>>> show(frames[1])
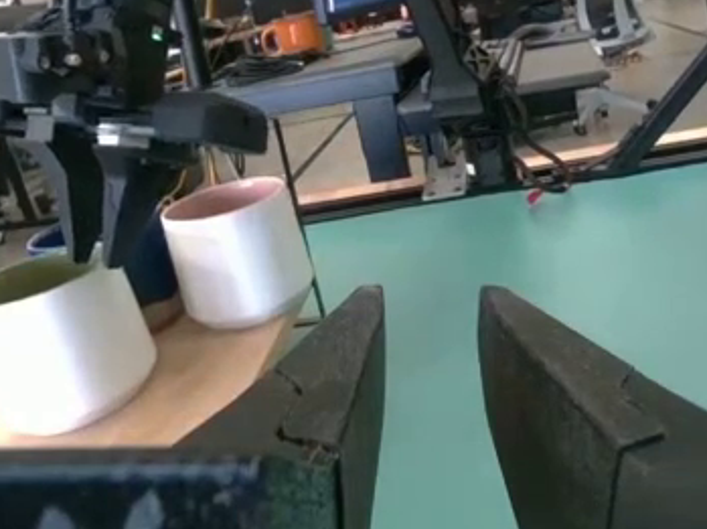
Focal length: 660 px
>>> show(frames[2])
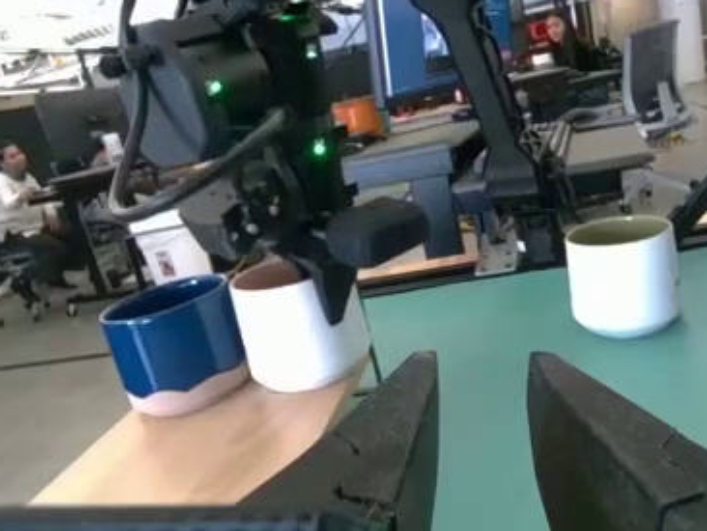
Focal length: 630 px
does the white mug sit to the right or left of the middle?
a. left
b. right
b
